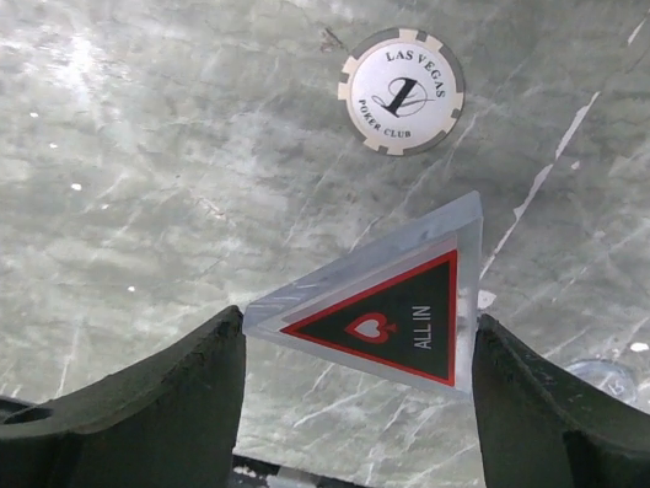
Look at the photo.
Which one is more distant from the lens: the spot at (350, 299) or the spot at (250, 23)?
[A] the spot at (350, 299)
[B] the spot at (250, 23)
B
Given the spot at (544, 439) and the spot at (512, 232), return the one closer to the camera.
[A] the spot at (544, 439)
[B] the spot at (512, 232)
A
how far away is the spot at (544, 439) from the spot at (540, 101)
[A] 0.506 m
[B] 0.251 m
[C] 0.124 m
C
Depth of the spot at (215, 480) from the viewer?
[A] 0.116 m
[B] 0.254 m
A
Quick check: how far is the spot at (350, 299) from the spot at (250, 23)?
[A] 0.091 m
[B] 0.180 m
A
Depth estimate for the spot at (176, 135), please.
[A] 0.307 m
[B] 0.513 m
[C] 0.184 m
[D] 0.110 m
C
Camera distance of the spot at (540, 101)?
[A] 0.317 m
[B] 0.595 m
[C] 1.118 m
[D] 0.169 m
D
